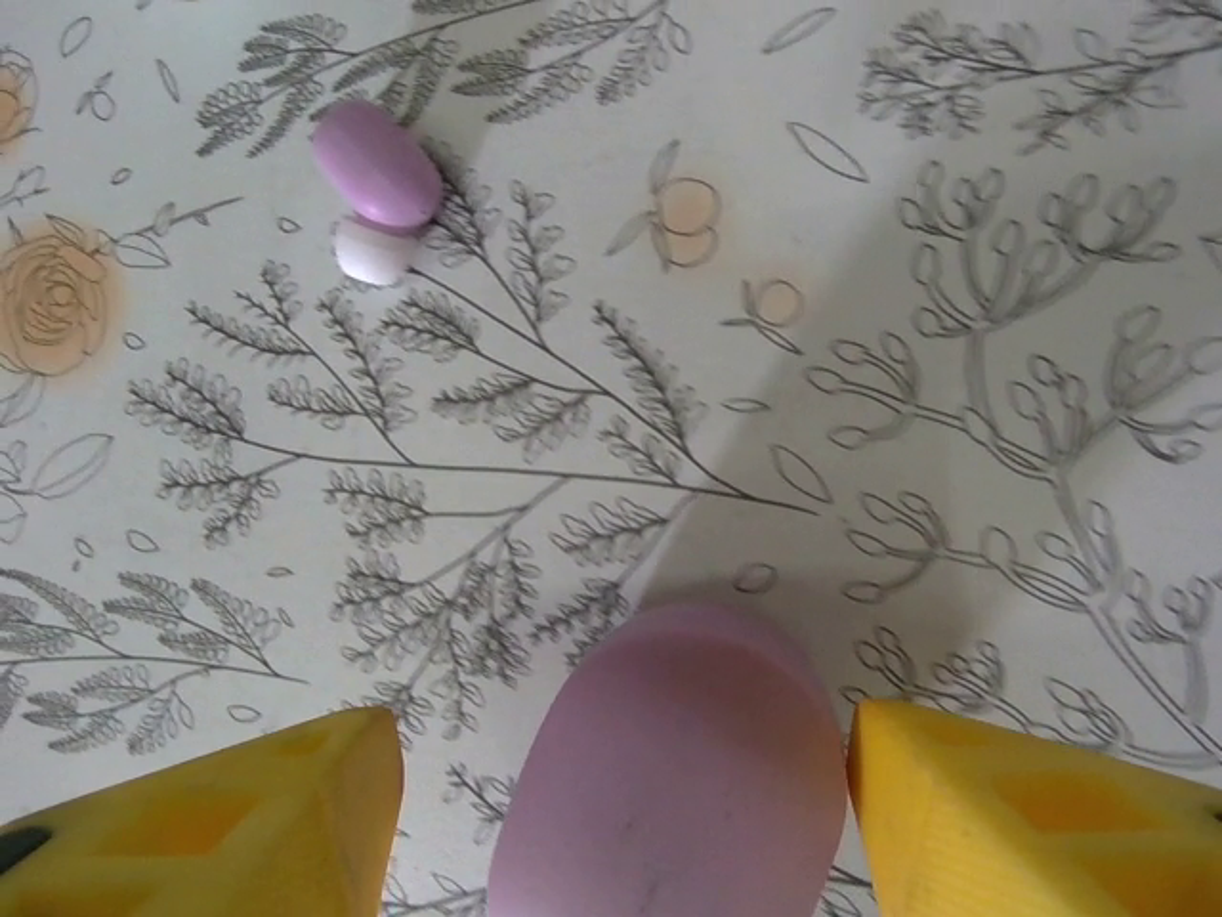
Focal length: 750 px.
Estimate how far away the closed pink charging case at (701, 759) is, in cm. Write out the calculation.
Physical span ≈ 4.0 cm
Endpoints: (527, 759), (844, 759)
Span in the image = 844 - 527 = 317 px
Depth = focal length · physical span / span in the image = 750 · 4.0 / 317 = 9.5 cm
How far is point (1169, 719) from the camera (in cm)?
10.3
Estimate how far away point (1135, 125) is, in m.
0.101
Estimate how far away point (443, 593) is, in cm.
12.5
